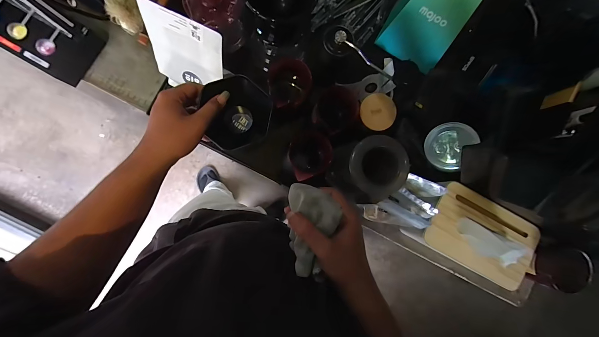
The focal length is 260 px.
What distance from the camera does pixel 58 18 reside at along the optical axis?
46.3 cm

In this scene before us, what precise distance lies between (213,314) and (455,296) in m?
1.509

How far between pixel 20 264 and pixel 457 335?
188.6cm

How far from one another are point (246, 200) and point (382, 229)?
2.983 feet

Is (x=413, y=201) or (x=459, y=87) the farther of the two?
(x=459, y=87)

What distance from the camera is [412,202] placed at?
0.436 m

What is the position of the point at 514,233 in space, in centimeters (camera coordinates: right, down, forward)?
(39.7, 11.9, 48.2)

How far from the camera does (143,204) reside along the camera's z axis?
13.48 inches

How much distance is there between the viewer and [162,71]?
0.491m

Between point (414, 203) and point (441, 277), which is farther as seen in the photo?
point (441, 277)

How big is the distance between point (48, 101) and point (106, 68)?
1148mm

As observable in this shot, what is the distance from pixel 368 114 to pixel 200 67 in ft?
0.982

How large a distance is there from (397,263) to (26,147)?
1.977m

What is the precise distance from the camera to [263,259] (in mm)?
458

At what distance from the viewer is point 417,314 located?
159.1cm

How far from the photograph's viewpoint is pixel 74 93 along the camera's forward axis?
1293mm

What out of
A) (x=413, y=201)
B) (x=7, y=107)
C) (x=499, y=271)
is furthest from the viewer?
(x=7, y=107)

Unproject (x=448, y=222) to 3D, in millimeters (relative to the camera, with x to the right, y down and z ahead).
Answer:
(274, 100, 480)

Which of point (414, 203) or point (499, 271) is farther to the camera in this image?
point (499, 271)

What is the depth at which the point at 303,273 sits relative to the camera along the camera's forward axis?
0.329 metres

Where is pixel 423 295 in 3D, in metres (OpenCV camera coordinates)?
(0.737, 0.758, 1.552)

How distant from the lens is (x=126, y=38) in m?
0.522

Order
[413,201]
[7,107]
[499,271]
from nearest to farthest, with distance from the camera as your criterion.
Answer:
[413,201], [499,271], [7,107]
